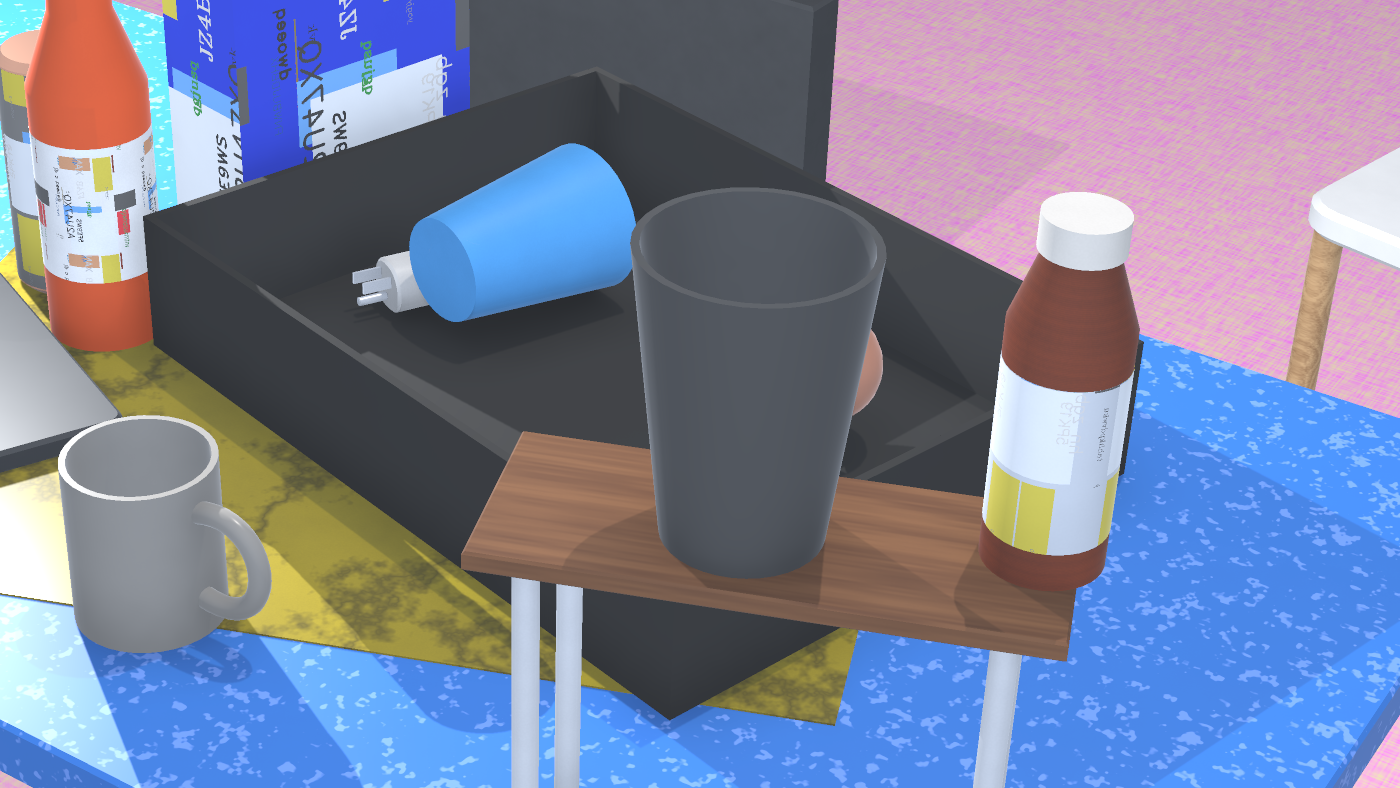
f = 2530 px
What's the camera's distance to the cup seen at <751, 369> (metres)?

The cup seen at <751, 369> appears at a camera distance of 0.81m.

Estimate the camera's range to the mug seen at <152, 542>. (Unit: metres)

The depth of the mug seen at <152, 542> is 1.06m.

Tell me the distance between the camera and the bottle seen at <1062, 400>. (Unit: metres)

The depth of the bottle seen at <1062, 400> is 0.82m.

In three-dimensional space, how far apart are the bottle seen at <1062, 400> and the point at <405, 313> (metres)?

Measured point to point, the bottle seen at <1062, 400> and the point at <405, 313> are 0.59m apart.

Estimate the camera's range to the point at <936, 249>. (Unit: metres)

The z-distance from the camera to the point at <936, 249> is 1.28m.

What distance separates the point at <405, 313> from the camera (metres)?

The distance between the camera and the point at <405, 313> comes out to 1.34m.

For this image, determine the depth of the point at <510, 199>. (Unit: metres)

The camera sees the point at <510, 199> at a depth of 1.30m.

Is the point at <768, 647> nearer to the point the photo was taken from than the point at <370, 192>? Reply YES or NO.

YES.

